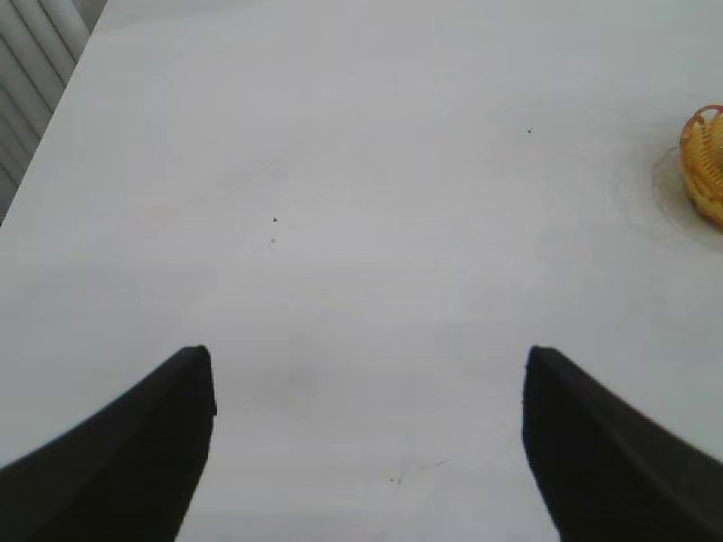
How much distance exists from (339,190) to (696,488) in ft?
1.278

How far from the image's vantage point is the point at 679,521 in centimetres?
6.6

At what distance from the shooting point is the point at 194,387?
111 millimetres

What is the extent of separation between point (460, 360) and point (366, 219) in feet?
0.418

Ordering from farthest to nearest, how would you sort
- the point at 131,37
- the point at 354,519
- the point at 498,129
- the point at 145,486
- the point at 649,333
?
the point at 131,37 > the point at 498,129 > the point at 649,333 > the point at 354,519 > the point at 145,486

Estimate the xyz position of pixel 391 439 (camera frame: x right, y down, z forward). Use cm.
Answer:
(1.3, 10.7, 34.0)

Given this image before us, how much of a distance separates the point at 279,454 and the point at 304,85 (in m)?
0.321

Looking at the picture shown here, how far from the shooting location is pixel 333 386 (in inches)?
14.09

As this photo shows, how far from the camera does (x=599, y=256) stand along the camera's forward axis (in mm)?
415

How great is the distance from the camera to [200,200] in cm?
44.1

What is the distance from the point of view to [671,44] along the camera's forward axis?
0.554m

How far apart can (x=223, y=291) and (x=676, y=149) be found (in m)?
0.373

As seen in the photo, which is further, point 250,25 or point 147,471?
point 250,25

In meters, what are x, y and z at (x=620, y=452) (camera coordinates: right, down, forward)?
(0.035, 0.027, 0.082)

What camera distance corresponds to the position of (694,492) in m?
0.071

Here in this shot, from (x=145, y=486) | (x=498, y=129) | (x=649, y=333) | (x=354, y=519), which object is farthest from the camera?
(x=498, y=129)

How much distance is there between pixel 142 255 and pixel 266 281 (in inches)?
3.58

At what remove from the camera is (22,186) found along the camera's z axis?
0.448 metres

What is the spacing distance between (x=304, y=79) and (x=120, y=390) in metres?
0.306

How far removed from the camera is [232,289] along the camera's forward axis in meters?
0.397

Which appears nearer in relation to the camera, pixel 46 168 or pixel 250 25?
pixel 46 168

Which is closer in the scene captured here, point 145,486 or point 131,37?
point 145,486

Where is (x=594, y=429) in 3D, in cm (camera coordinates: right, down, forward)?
(3.5, 2.7, 9.0)
